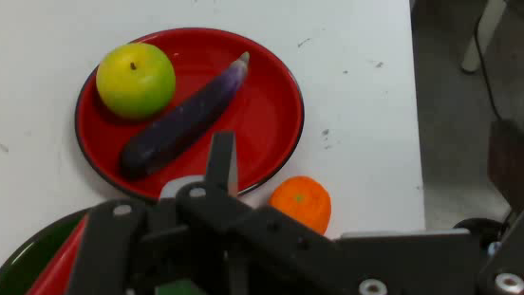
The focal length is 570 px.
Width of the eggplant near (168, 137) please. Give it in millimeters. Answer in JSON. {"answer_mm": 39}
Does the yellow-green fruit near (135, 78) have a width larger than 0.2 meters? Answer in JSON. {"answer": false}
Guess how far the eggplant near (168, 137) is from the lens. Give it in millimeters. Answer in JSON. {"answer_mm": 593}
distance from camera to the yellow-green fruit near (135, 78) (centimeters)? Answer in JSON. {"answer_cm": 60.4}
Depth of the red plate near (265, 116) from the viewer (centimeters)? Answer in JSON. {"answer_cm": 65.4}
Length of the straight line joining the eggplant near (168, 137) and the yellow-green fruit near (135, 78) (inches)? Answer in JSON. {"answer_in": 2.8}
